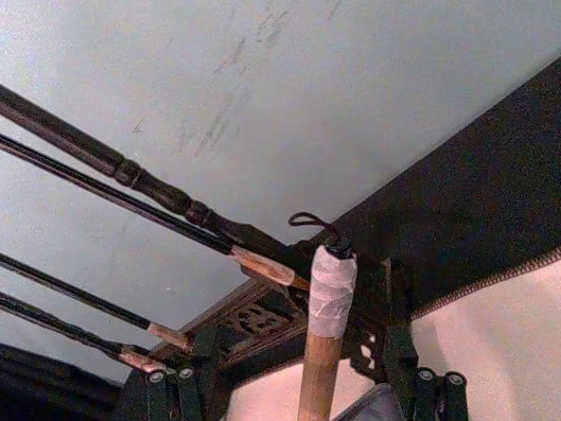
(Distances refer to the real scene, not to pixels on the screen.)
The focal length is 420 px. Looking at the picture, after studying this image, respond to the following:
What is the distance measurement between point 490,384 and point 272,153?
0.264 meters

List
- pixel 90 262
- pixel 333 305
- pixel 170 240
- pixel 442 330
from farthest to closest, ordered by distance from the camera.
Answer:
pixel 90 262 > pixel 170 240 > pixel 442 330 > pixel 333 305

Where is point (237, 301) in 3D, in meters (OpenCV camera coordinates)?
(-0.030, 0.063, 0.287)

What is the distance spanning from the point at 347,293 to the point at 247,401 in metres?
0.324

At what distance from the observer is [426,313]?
27.1cm

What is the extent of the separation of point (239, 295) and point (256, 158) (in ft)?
0.548

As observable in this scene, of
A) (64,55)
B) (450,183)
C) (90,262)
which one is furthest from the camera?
(90,262)

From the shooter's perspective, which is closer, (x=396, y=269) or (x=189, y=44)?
(x=396, y=269)

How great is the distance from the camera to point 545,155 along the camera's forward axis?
25.1cm

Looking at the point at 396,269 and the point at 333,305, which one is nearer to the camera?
the point at 333,305

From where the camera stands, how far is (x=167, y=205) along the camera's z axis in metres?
0.217

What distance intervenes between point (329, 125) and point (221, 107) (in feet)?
0.317

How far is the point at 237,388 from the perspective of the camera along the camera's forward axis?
0.442 meters

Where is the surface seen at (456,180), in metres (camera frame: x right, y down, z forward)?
(0.132, -0.022, 0.312)

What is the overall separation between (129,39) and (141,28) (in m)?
0.016

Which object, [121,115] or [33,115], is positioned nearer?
[33,115]

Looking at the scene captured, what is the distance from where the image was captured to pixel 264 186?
435 millimetres

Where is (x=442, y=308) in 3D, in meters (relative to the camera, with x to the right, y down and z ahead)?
(0.102, 0.061, 0.262)

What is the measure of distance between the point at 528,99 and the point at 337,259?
0.240 metres

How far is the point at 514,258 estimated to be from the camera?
0.774 ft

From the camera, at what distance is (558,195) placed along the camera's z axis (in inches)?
9.09

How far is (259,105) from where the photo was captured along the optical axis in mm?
362

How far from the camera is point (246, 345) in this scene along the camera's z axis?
33.8 centimetres
